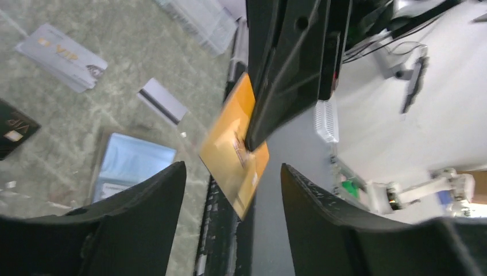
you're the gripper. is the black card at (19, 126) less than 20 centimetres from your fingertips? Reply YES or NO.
NO

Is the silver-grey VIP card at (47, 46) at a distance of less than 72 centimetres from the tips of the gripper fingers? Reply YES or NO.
YES

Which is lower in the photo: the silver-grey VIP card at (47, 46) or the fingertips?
the fingertips

